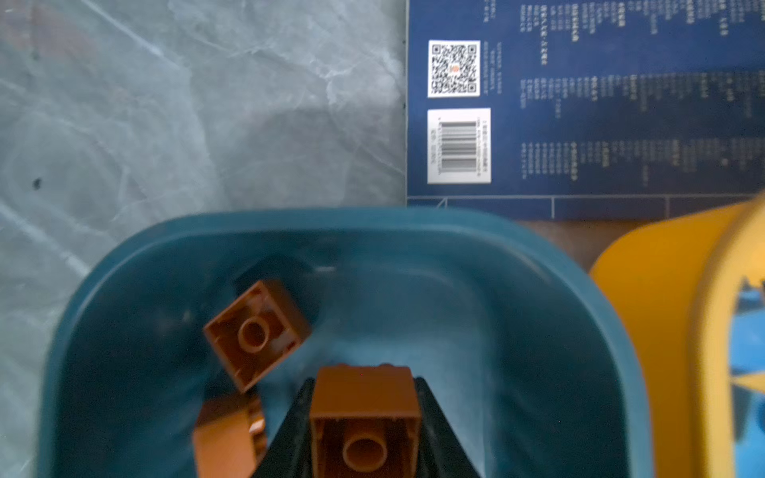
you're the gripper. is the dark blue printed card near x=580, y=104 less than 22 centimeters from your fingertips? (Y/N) Y
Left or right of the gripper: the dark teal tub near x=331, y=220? left
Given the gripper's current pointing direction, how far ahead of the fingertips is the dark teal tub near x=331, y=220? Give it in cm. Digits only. 0.6
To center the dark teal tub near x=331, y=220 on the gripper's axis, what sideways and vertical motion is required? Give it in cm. 1.1 to the left; 5.9 up
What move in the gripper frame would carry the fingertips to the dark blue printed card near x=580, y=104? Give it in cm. 9.7 to the right; 8.5 up; 7.4 forward
